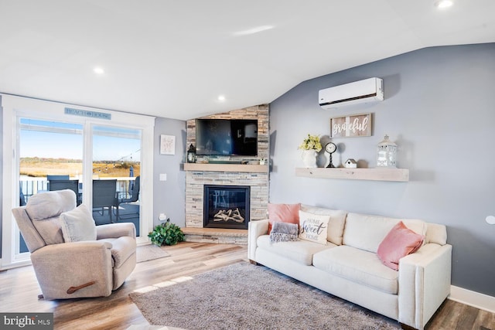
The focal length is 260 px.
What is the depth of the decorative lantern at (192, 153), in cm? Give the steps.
Opposite edges: (191, 143), (191, 163)
True size: about 36.1 cm
Size in the image = 163 - 143 = 20 px
Distance = focal length * true size / size in the image = 260 * 36.1 / 20 = 469.3 cm
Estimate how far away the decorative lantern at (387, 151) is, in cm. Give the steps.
Opposite edges: (387, 134), (385, 167)
True size: about 38.0 cm
Size in the image = sqrt((387 - 385)^2 + (167 - 134)^2) = 33 px
Distance = focal length * true size / size in the image = 260 * 38.0 / 33 = 299.4 cm
